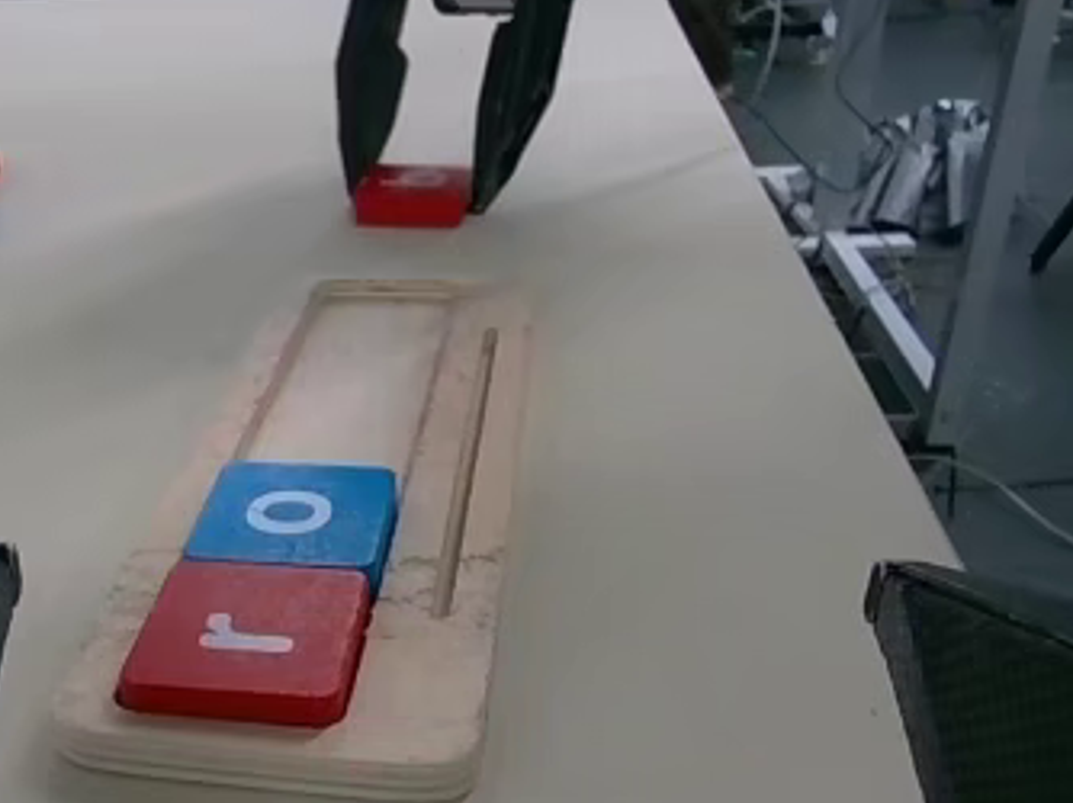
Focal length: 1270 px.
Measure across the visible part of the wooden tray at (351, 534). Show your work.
True size ≈ 6.0 cm
Endpoints: (158, 512), (506, 553)
Size in the image = sqrt((506 - 158)^2 + (553 - 512)^2) = 350 px
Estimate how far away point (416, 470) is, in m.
0.23
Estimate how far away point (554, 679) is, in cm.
18.3
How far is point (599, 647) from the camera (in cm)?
18.8
